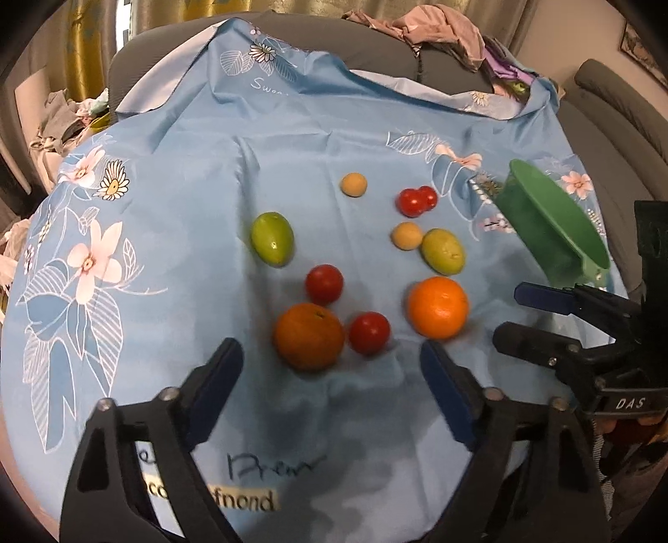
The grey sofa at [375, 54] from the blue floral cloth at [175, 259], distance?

62 centimetres

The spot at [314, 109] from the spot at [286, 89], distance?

14 centimetres

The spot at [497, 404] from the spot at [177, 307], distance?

19 centimetres

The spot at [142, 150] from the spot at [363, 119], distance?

35 centimetres

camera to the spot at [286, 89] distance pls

44 centimetres

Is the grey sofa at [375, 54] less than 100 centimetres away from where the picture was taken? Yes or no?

Yes

